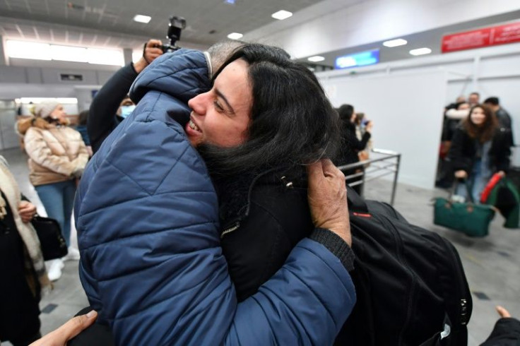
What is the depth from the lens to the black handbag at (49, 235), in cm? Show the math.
Opposite edges: (37, 215), (52, 260)
Real size across the line of sight ≈ 27.9 cm
Size in pixels = √((52 - 37)² + (260 - 215)²) = 47 px
Focal length ≈ 290 px
Distance = focal length · real size / size in pixels = 290 · 27.9 / 47 = 172.1 cm
